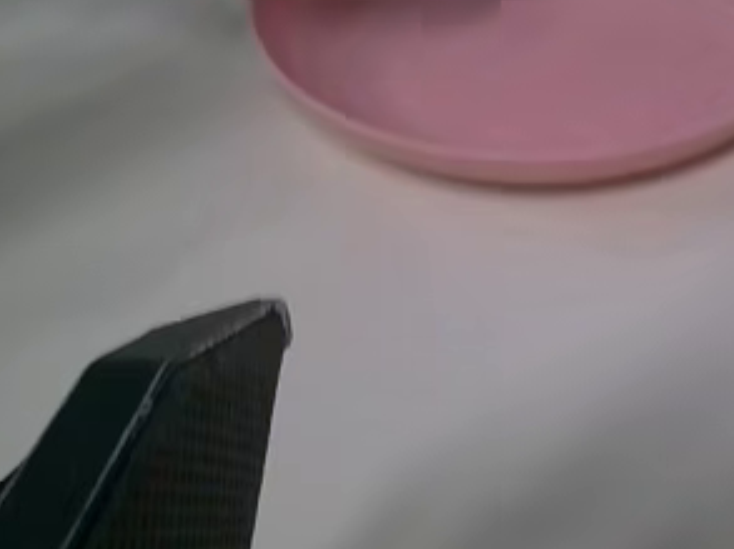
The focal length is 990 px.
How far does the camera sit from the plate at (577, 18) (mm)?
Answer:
342 mm
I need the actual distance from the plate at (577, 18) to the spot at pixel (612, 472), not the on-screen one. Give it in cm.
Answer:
18.5 cm
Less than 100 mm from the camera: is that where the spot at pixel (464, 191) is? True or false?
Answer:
false
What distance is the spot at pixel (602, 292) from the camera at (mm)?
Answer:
257 mm
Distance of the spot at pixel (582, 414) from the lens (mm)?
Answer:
229 mm
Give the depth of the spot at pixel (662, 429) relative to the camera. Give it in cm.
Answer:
22.3 cm
